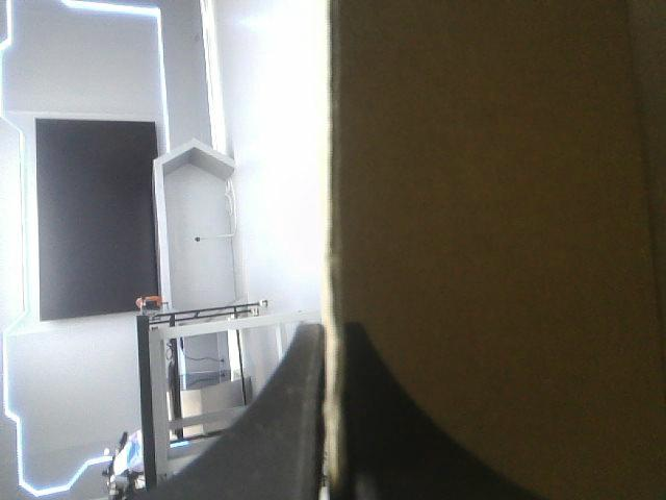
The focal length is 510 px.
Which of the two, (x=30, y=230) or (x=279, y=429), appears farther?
(x=30, y=230)

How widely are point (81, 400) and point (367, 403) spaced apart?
16.291ft

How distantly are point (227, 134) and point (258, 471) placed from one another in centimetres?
490.7

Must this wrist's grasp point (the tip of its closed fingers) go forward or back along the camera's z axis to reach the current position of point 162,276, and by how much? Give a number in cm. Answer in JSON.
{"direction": "forward", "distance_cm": 445.9}

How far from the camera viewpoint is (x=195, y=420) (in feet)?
10.67

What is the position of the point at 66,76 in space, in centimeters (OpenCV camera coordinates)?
(-217.5, -122.5, 430.4)

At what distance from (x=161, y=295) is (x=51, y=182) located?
1.31 m

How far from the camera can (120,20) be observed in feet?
14.63

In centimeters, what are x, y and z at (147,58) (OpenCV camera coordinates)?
(-157.3, -143.5, 449.3)

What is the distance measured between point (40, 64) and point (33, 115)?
0.42m

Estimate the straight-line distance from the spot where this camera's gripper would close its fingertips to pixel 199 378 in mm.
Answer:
5180

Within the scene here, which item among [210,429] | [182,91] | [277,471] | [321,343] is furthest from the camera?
[182,91]

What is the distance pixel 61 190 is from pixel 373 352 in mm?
4844

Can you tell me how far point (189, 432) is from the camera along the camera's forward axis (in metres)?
3.31

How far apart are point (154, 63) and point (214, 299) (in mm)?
2168

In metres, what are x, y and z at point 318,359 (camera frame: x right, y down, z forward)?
(-0.002, 0.026, 0.098)

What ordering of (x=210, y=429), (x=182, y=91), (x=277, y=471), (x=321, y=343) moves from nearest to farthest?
(x=277, y=471) → (x=321, y=343) → (x=210, y=429) → (x=182, y=91)

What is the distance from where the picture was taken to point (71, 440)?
4.30m

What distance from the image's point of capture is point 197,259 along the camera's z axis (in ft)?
15.68

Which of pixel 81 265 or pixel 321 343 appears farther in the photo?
pixel 81 265

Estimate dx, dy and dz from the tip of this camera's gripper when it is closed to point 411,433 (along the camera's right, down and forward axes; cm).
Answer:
(1.0, -0.2, -4.7)

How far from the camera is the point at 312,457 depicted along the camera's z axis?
69mm

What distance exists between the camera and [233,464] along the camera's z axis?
0.216 feet

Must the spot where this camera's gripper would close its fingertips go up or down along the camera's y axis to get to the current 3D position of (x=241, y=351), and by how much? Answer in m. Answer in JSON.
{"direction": "down", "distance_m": 1.165}

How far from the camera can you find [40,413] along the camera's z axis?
4.26 metres

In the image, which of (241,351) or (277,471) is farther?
(241,351)

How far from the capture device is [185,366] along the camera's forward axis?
4.98 meters
